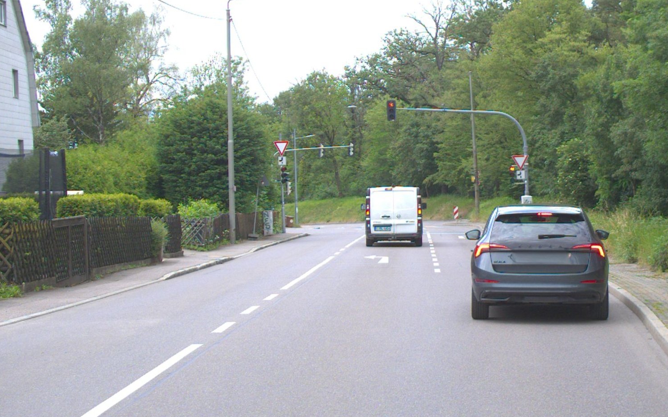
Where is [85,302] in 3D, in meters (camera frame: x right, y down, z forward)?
(-4.20, 1.58, 26.09)

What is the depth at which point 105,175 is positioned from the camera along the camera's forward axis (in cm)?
5269

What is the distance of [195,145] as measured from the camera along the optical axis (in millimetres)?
59806

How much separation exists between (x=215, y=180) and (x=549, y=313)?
4180cm

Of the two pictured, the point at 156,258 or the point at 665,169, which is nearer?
the point at 156,258

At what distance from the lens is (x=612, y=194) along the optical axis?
7139 centimetres

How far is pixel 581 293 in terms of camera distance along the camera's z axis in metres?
18.1

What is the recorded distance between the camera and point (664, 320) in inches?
742

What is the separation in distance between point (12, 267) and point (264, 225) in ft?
120

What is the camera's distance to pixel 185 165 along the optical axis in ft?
198

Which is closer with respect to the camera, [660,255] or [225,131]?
[660,255]

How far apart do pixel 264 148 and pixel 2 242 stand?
113 ft

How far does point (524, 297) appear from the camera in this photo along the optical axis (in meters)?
18.3

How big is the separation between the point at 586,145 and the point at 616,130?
32.7 feet

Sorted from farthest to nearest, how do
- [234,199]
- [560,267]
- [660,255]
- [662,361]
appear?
[234,199] > [660,255] > [560,267] > [662,361]

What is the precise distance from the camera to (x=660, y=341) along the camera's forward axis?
17.4 meters

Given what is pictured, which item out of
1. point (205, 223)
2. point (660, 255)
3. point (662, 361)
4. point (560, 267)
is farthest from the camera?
point (205, 223)

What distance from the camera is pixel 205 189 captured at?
59738mm

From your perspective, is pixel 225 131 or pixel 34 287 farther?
pixel 225 131

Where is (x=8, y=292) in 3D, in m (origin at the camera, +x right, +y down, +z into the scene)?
(-5.52, 1.41, 26.13)

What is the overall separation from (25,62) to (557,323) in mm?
49974

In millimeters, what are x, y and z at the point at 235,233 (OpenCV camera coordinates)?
(-3390, 840, 52667)

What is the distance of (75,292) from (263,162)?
103 feet
